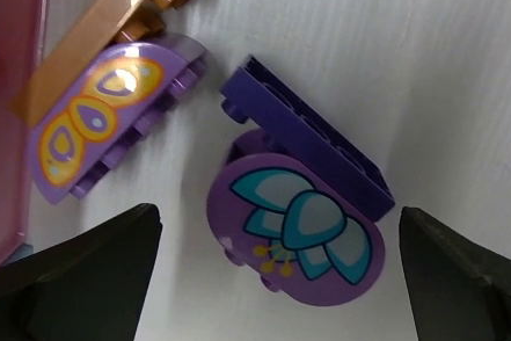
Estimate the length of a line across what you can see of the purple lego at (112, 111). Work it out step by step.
Physical size: about 2.6 cm
Edges: (79, 79), (141, 138)
Apparent size = sqrt((141 - 79)^2 + (138 - 79)^2) = 86 px
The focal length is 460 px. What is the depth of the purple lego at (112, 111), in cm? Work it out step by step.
Distance = focal length * physical size / apparent size = 460 * 2.6 / 86 = 13.9 cm
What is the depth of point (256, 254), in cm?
14.7
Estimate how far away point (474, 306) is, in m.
0.086
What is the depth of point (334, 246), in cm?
14.6
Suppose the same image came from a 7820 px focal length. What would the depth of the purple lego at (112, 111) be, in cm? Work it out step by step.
Distance = focal length * physical size / apparent size = 7820 * 2.6 / 86 = 236.4 cm
